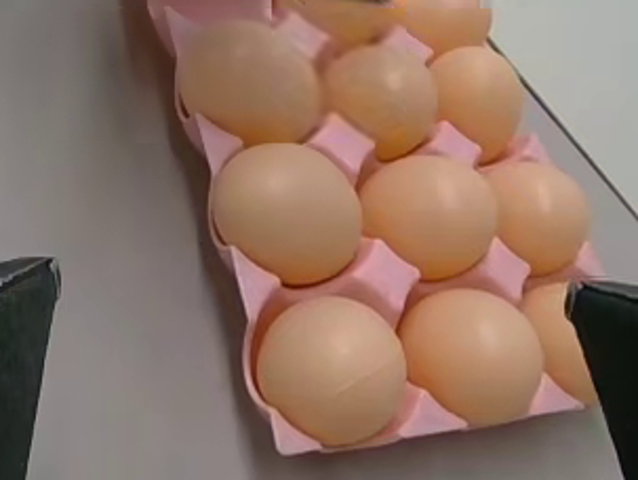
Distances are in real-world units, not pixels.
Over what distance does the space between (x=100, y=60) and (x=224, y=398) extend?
0.428 feet

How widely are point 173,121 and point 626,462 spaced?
22.2 cm

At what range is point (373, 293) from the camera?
24.0 cm

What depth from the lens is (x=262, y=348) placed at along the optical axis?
8.69 inches

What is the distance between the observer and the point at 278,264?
22.8 cm

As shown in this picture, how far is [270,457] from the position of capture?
23.1 cm

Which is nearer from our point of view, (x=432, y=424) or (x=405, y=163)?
(x=432, y=424)

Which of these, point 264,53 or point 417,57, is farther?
point 417,57

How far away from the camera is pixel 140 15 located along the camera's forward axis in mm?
311

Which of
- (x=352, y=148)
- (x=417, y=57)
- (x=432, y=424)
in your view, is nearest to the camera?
(x=432, y=424)

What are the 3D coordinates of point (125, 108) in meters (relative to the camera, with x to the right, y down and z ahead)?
(-0.066, -0.045, 0.281)

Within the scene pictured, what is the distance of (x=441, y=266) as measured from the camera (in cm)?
25.2

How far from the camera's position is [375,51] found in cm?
28.1

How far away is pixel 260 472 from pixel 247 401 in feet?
0.07

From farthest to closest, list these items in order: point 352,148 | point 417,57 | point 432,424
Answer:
point 417,57, point 352,148, point 432,424

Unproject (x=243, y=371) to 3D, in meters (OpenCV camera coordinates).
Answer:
(-0.022, 0.039, 0.244)

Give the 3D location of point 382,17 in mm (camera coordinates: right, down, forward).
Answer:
(23, -81, 308)

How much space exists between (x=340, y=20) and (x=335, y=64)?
0.074 ft

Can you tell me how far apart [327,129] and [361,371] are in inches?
3.41

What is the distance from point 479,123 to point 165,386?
0.473 feet

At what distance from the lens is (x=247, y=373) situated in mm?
222

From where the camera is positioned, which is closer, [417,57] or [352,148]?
[352,148]

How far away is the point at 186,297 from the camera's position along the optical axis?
250 mm
